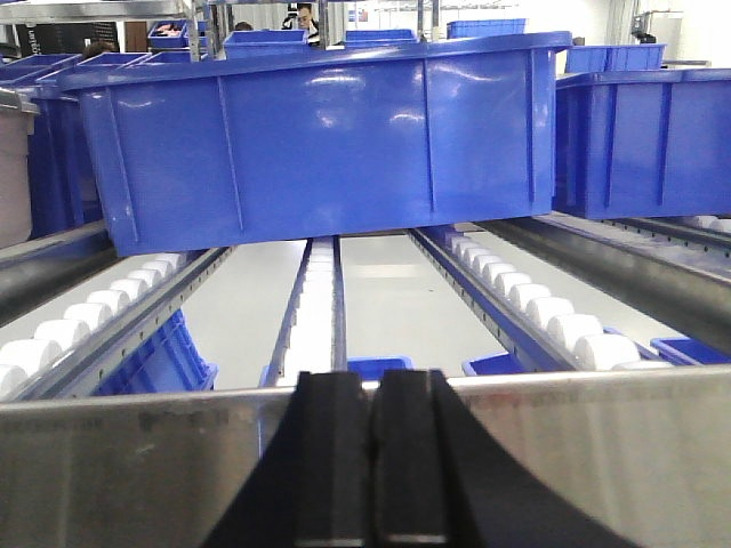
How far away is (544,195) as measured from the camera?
580mm

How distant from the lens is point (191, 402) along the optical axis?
0.155 m

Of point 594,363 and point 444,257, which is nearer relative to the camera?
point 594,363

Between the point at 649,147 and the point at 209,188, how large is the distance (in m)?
0.449

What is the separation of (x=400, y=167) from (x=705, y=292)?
274 mm

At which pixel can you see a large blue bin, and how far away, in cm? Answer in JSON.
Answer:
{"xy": [321, 137], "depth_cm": 52.6}

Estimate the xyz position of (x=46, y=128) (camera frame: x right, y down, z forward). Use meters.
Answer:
(-0.270, -0.107, 0.481)

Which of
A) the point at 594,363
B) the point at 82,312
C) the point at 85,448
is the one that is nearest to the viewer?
the point at 85,448

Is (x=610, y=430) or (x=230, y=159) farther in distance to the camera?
(x=230, y=159)

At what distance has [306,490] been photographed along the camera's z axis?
3.02 inches

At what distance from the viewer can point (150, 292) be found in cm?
45.5

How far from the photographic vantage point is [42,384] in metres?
0.280

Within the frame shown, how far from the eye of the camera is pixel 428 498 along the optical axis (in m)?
0.078

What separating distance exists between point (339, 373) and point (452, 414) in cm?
2.2

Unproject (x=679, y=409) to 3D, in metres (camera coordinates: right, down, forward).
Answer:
(0.085, 0.042, 0.159)

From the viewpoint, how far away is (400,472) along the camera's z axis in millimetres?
83

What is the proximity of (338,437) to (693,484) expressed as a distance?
122 millimetres

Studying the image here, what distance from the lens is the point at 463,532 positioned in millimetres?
71
